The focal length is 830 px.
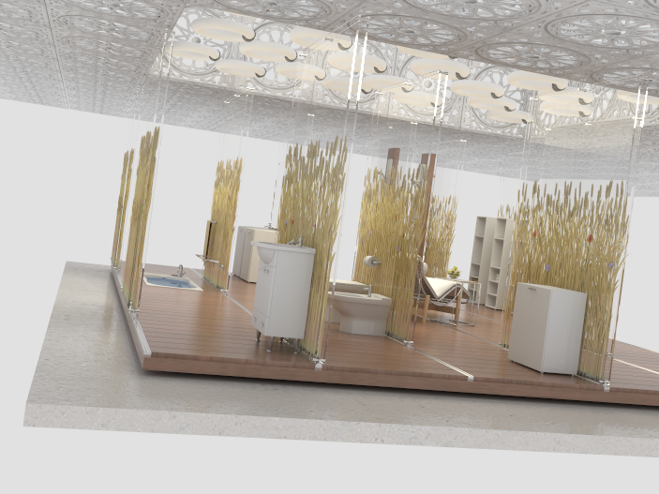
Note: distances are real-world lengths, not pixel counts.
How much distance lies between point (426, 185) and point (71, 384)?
3829 mm

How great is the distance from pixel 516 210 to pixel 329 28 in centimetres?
275

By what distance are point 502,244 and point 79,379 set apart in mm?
9302

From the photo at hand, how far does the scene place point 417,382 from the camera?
6369mm

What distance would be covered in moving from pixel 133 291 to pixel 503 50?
13.4ft

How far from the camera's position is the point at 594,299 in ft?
23.4

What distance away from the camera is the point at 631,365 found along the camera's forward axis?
8.53 m

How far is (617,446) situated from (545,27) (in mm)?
3199

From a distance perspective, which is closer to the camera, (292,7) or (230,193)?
(292,7)

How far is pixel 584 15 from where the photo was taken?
19.7 feet

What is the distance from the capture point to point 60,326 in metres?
7.39

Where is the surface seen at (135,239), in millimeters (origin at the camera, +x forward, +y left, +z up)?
(7935, 1848, 72)

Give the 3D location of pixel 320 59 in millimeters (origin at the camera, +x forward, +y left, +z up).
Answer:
(7032, 80, 1596)

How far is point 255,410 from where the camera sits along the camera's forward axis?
523 centimetres

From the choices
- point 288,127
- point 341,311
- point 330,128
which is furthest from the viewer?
point 288,127

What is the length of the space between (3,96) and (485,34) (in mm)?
13403

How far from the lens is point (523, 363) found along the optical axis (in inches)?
293

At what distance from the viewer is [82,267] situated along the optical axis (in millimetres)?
13171

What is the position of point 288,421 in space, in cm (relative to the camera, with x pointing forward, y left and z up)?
(514, 25, -107)

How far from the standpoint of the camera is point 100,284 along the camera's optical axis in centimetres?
1113

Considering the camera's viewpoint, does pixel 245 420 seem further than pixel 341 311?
No

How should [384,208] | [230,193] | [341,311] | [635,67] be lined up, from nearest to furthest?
[635,67], [341,311], [384,208], [230,193]
